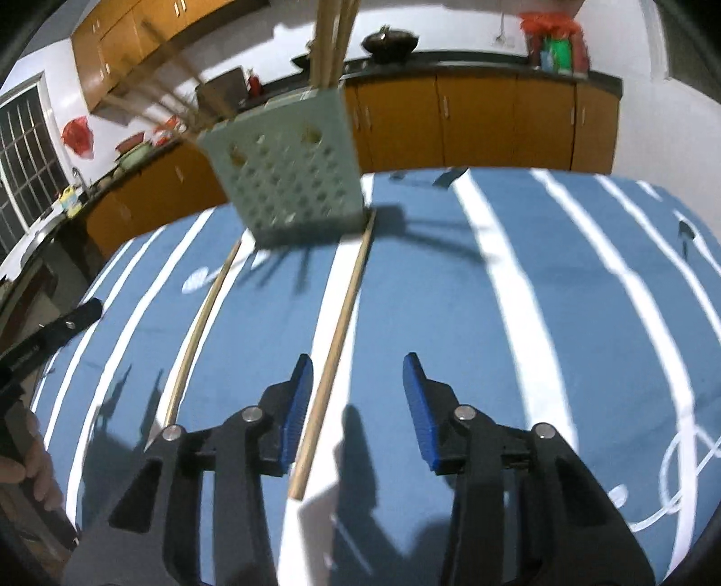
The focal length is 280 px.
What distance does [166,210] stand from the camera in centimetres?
156.1

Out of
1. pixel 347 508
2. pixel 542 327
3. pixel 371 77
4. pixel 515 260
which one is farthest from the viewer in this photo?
pixel 371 77

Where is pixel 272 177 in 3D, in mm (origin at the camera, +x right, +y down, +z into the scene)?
(-78, -106, 227)

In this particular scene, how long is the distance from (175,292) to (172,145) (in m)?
1.588

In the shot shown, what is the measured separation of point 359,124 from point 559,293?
4.280 ft

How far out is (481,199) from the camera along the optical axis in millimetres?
281

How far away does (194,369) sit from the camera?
19.2cm

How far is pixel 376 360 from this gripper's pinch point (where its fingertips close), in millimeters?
44

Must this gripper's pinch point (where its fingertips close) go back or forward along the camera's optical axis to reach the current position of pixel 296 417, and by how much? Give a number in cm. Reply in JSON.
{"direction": "back", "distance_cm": 4.4}

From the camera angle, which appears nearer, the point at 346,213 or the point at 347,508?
the point at 347,508

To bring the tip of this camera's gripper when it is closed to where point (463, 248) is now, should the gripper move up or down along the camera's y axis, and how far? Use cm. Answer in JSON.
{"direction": "up", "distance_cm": 7.6}

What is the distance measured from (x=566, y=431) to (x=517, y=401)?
38 millimetres

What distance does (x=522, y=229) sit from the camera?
0.765 feet

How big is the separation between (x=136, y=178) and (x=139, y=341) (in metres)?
1.867

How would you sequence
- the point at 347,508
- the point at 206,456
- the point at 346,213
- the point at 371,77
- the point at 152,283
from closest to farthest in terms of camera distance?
1. the point at 206,456
2. the point at 347,508
3. the point at 346,213
4. the point at 152,283
5. the point at 371,77

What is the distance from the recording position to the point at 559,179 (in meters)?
0.296

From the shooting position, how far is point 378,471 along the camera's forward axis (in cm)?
12.4

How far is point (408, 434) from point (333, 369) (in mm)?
62

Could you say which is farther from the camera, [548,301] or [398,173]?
[398,173]

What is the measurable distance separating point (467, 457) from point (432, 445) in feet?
0.039

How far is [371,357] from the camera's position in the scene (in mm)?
174

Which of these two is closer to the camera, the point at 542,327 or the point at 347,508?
the point at 347,508

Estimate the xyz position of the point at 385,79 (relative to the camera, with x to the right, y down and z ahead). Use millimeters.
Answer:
(127, -989, 988)

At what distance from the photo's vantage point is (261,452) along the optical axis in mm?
66

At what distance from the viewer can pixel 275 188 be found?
9.22 inches

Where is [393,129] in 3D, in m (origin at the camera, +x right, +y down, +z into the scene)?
(0.170, -0.807, 1.177)

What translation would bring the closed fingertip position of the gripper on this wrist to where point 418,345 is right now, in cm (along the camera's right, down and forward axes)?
(3.8, -0.3, 4.3)
